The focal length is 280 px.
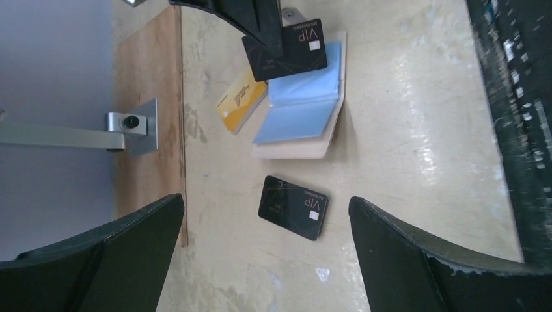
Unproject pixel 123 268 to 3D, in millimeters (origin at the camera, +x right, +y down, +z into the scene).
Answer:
(-52, 36, 91)

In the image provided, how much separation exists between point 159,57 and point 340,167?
0.416 metres

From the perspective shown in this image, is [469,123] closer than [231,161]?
Yes

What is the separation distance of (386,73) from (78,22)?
0.741 meters

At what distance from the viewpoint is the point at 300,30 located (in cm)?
28.7

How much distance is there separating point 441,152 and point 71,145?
50.6 cm

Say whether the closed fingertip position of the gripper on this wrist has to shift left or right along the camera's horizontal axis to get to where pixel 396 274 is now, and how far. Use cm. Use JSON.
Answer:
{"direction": "right", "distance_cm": 4.6}

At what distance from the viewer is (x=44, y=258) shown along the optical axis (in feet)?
0.219

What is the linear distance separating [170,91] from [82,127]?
283 mm

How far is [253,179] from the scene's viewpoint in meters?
0.386

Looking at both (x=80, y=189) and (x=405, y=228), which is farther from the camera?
(x=80, y=189)

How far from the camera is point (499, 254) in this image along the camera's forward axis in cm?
22.8

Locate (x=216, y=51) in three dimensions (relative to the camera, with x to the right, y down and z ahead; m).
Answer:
(-0.103, -0.173, 0.450)

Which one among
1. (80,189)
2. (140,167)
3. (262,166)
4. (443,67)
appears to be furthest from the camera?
(80,189)

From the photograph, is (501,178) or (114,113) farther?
(114,113)

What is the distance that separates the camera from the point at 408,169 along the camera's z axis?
272 millimetres

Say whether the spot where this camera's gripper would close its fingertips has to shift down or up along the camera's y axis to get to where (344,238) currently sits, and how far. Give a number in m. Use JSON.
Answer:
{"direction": "down", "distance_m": 0.063}

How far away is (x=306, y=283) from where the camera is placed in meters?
0.328

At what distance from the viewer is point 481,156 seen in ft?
0.785

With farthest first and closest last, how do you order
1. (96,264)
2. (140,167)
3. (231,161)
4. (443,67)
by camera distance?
(140,167)
(231,161)
(443,67)
(96,264)

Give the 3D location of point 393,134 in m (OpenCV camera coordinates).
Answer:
(0.115, -0.024, 0.283)

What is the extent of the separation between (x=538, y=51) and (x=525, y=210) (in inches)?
5.00

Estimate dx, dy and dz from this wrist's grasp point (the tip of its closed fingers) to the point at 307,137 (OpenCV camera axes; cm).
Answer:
(3.6, -4.6, 14.0)

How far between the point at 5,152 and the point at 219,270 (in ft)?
1.553

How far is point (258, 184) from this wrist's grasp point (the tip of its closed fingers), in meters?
0.233

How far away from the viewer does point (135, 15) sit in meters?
0.621

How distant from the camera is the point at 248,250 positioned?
38.3 cm
